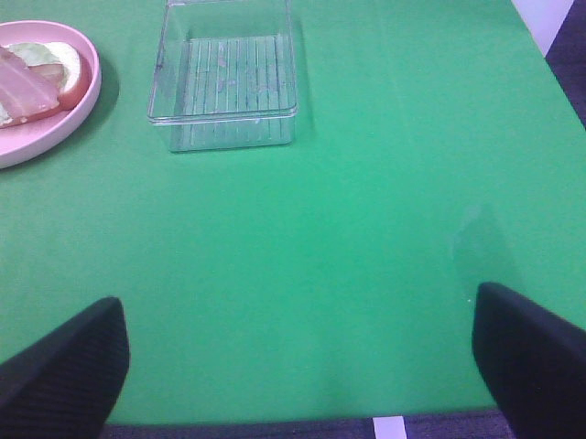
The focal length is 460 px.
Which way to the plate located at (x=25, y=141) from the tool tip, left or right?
left
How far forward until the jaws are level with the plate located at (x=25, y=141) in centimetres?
33.4 centimeters
